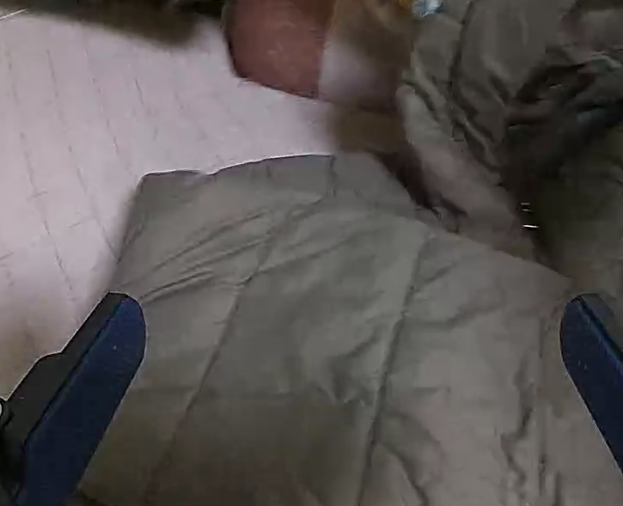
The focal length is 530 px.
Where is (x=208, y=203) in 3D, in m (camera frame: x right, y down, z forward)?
(-0.051, -0.024, 0.260)

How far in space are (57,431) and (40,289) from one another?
229mm

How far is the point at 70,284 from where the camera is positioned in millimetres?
284

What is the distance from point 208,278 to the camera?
233 millimetres

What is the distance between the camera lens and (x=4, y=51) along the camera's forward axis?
0.376 meters

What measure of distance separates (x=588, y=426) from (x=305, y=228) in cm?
16.2

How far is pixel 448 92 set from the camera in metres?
0.313

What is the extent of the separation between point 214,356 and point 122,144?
21.1 centimetres

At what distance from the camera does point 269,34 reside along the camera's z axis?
1.431 ft

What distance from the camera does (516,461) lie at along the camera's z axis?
190 millimetres

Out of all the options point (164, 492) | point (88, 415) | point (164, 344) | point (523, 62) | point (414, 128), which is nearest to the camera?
point (88, 415)

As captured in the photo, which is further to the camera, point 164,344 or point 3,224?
point 3,224

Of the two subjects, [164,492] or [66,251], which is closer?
[164,492]

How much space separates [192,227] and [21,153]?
0.575ft

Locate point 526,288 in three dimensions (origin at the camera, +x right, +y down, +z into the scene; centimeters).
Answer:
(10.8, 2.1, 25.5)

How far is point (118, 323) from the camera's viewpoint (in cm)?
10.5

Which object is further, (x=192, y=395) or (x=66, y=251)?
(x=66, y=251)

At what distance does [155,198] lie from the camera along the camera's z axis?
0.266 meters

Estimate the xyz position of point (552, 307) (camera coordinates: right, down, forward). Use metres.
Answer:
(0.120, 0.032, 0.249)

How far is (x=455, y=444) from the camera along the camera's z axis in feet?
0.638

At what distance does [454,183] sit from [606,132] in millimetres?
141

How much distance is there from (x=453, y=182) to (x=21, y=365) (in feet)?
0.906

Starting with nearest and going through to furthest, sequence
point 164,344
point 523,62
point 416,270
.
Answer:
point 164,344
point 416,270
point 523,62
